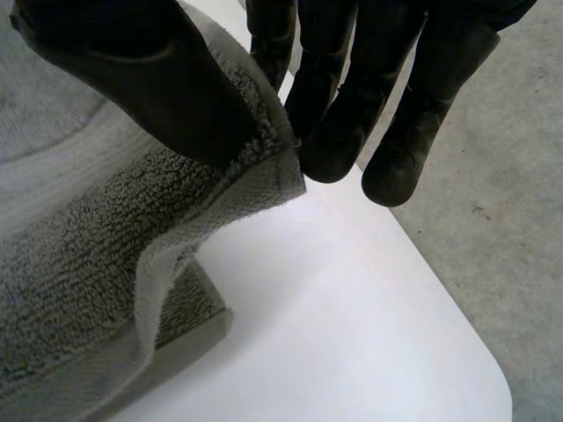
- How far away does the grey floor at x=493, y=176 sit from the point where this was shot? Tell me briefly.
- It's 0.472 m away.
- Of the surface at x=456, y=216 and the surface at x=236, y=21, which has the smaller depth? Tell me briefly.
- The nearer one is the surface at x=456, y=216.
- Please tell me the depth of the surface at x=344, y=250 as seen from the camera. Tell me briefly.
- Somewhere near 0.424 m.
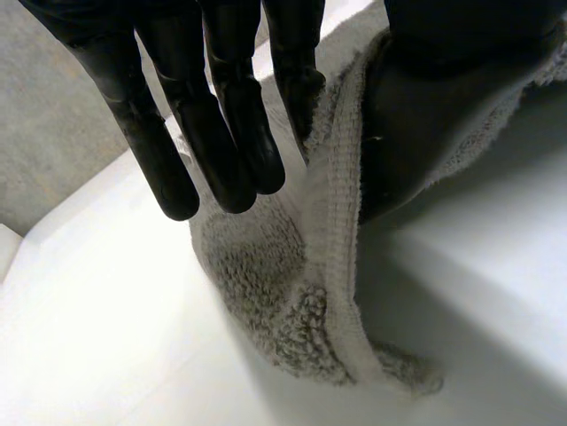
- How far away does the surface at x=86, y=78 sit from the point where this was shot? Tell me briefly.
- It's 0.554 m away.
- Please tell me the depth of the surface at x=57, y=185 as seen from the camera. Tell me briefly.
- Somewhere near 0.597 m.
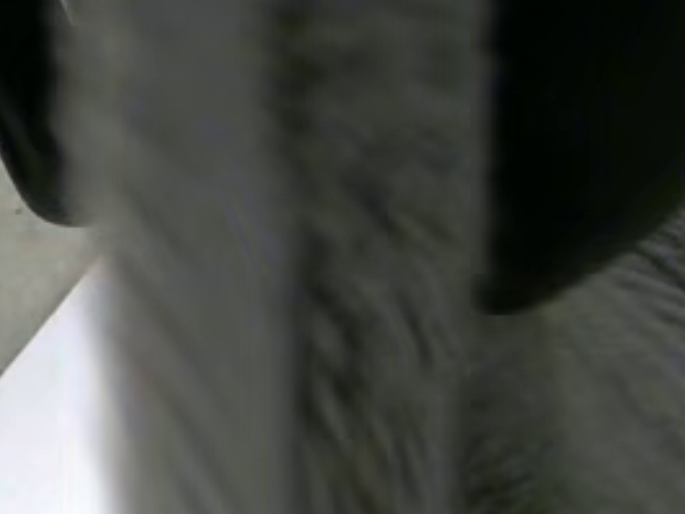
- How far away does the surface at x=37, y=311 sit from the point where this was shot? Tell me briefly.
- It's 0.524 m away.
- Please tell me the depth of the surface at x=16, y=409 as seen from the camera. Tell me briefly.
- Somewhere near 0.471 m.
